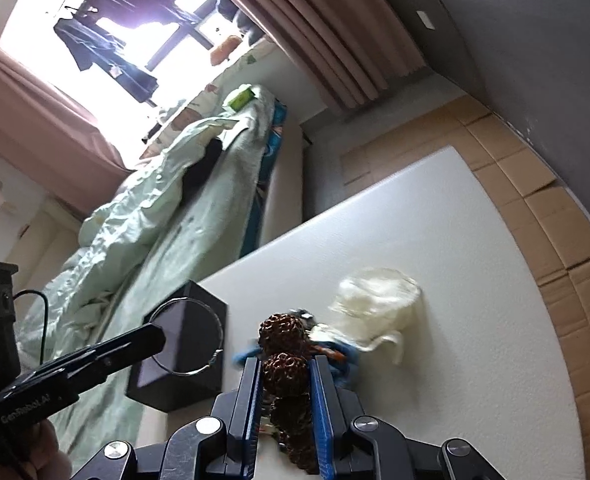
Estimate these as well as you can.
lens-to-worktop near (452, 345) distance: 0.160m
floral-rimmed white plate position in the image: can't see any floral-rimmed white plate
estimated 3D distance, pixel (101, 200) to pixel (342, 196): 1.882m
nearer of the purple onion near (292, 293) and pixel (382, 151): can't see any purple onion
